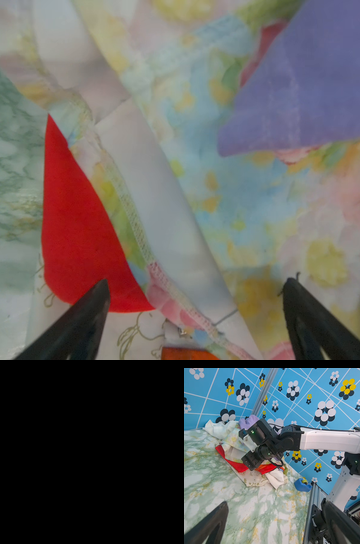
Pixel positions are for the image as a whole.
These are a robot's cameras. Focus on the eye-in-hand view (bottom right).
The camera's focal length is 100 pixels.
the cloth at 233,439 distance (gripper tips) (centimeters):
43.6
